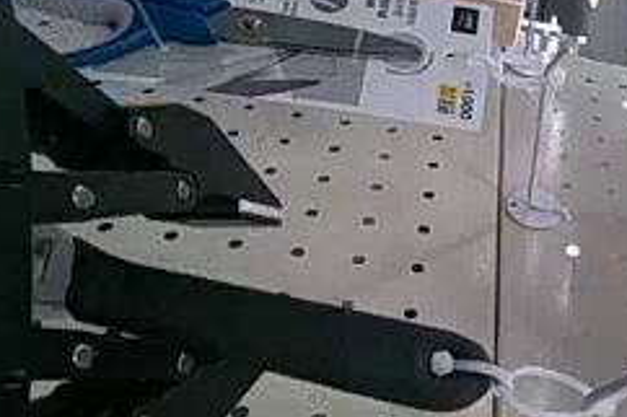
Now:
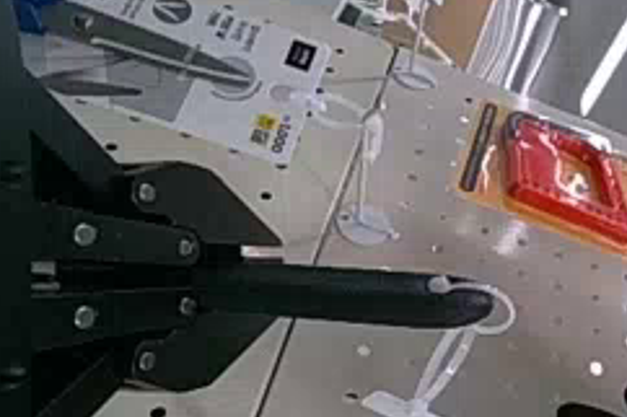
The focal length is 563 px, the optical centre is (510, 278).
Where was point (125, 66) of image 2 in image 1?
[298, 59]
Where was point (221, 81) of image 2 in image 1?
[393, 58]
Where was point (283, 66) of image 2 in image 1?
[451, 33]
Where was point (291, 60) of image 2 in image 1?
[457, 27]
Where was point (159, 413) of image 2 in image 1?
out of view
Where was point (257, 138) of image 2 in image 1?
[444, 108]
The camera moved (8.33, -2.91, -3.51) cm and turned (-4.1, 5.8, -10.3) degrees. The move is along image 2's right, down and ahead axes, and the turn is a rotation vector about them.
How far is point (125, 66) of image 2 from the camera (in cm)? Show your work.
In image 1: (298, 59)
Lens distortion: small
With the camera's turn undone = (298, 59) rotated by (4.1, -5.8, 10.3) degrees = (272, -42)
Shift in x = 272 - 125 = 147 px
Pixels from centre = 272 - 510 = -238 px
Depth = (focal length · move right - pixels from centre · move ahead) / shift = (563 · 8.33 - (-238) · (-3.51)) / 147 = (4689.79 - 835.38) / 147 = 3854.41 / 147 = 26.2 cm
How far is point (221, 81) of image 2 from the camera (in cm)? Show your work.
In image 1: (393, 58)
Lens distortion: small
With the camera's turn undone = (393, 58) rotated by (4.1, -5.8, 10.3) degrees = (375, -19)
Shift in x = 375 - 221 = 154 px
Pixels from centre = 375 - 510 = -135 px
Depth = (focal length · move right - pixels from centre · move ahead) / shift = (563 · 8.33 - (-135) · (-3.51)) / 154 = (4689.79 - 473.85) / 154 = 4215.94 / 154 = 27.4 cm
